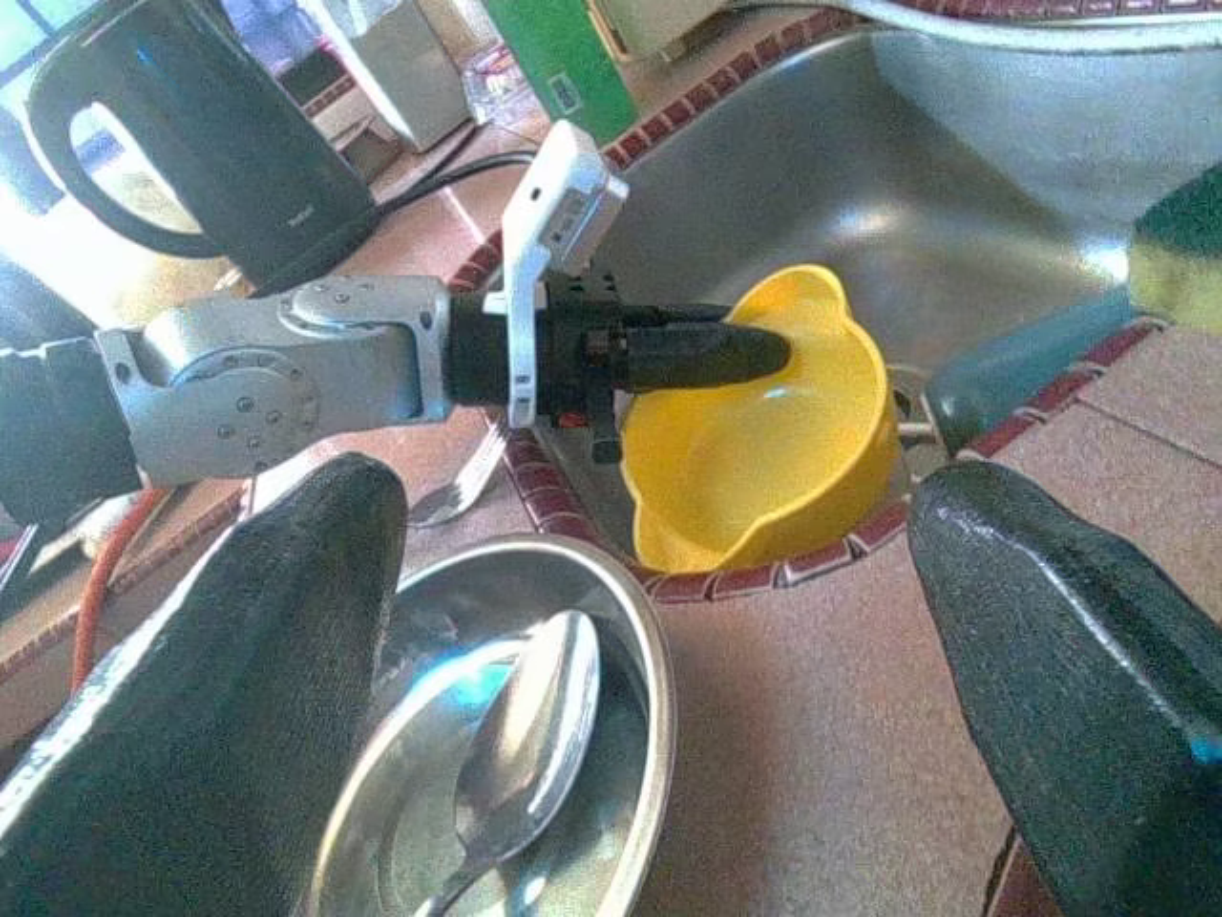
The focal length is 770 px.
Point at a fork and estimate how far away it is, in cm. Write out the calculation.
Position in the image: (443, 505)
Edge pixels: (420, 528), (506, 441)
Size in pixels = √((506 - 420)² + (528 - 441)²) = 122 px
True size ≈ 5.0 cm
Depth = focal length · true size / size in pixels = 770 · 5.0 / 122 = 31.6 cm
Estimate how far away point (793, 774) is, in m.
0.162
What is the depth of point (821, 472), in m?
0.290
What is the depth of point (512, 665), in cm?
21.1
